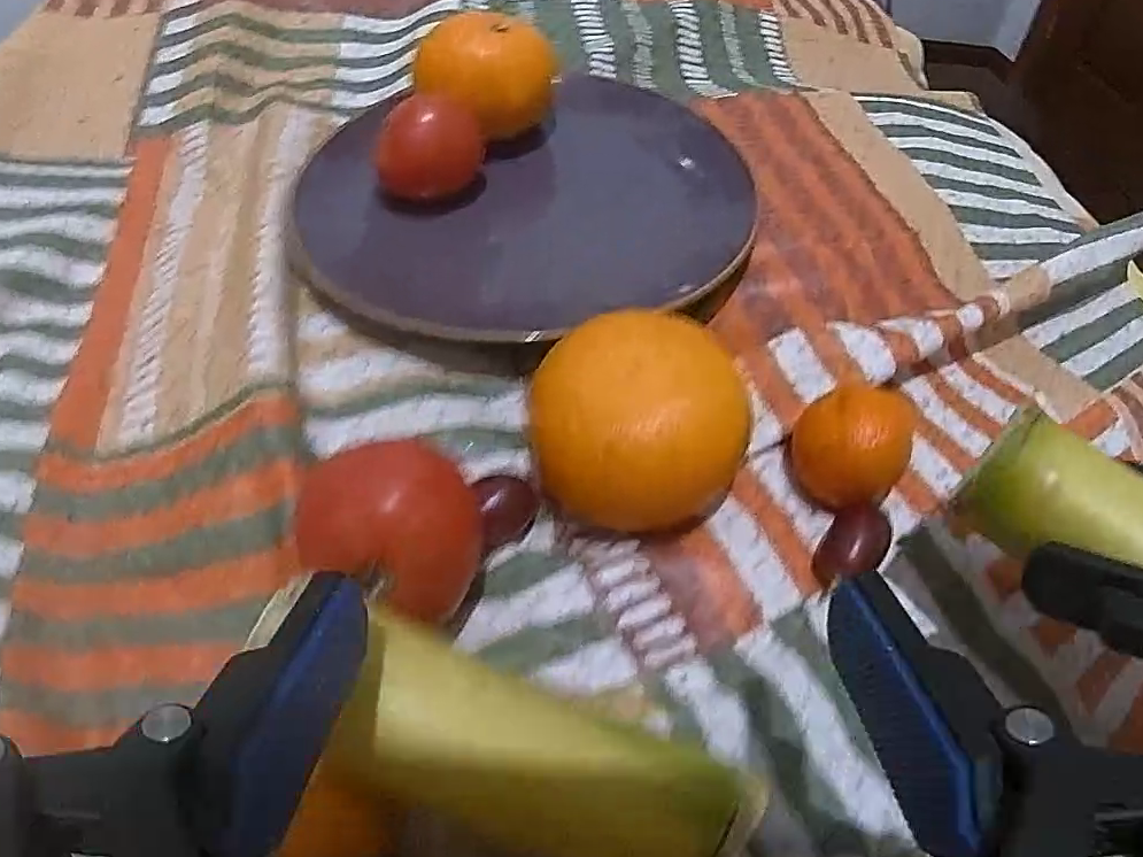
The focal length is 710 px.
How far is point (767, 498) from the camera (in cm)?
20.7
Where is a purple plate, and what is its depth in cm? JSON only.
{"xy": [627, 199], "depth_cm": 28.8}
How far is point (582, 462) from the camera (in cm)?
17.7
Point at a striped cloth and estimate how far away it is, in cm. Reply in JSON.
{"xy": [46, 416], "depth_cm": 19.6}
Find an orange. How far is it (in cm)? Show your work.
Position in the image: (640, 411)
Edges: (528, 421), (750, 421)
Size in the image = 750 − 528 = 222 px
True size ≈ 5.9 cm
Distance = focal length × true size ÷ size in the image = 710 × 5.9 ÷ 222 = 18.9 cm
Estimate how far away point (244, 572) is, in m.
0.174
